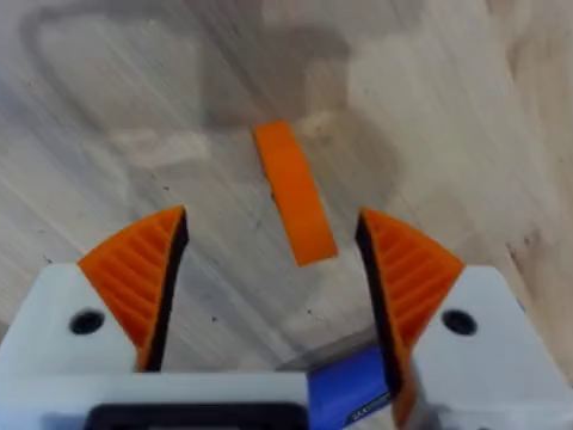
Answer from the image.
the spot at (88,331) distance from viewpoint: 144 mm
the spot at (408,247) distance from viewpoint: 180 mm
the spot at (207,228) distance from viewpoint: 291 mm
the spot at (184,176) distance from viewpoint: 269 mm
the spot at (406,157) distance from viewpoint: 297 mm
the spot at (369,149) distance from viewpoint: 288 mm
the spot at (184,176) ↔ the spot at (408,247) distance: 149 mm
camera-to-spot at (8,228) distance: 261 mm
